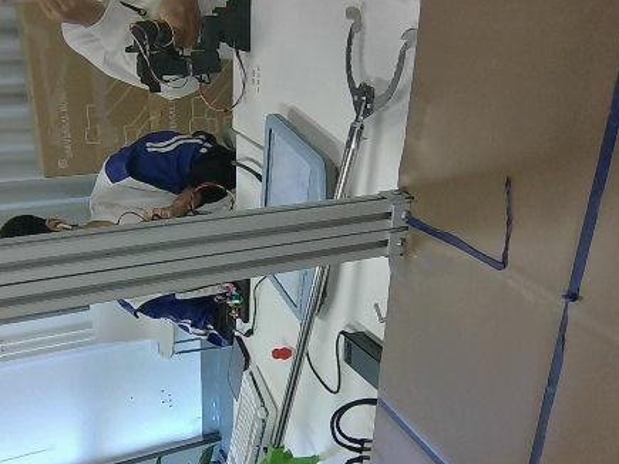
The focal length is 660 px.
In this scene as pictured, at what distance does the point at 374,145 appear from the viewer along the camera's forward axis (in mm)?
880

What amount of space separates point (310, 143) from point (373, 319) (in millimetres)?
295

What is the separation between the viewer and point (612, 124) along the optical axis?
475 millimetres

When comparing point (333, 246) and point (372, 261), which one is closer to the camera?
point (333, 246)

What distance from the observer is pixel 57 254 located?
1.759 feet

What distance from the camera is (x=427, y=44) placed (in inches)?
25.20

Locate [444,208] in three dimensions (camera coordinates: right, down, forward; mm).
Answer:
(130, -22, 648)

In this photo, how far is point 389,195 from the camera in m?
0.679

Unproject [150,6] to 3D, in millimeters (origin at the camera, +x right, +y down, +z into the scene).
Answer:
(-344, -486, 1433)

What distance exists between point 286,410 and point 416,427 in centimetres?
38.1

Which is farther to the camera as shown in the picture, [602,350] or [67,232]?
[67,232]

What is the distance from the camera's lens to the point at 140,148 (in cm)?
163.4

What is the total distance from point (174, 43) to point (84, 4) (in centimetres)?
21.1

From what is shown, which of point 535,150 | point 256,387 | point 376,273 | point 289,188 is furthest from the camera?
point 256,387

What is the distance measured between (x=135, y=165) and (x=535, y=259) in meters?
1.241

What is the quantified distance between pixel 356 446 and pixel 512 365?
1.367 feet

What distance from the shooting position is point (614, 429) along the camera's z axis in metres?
0.504

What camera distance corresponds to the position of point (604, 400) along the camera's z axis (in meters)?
0.509

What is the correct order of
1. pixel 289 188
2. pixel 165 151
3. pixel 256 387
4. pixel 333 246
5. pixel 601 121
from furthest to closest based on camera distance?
pixel 165 151
pixel 256 387
pixel 289 188
pixel 333 246
pixel 601 121

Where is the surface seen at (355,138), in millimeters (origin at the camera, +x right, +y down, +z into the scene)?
(59, -121, 875)

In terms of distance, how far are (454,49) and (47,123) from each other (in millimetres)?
2544

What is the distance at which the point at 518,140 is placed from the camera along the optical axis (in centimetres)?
55.4
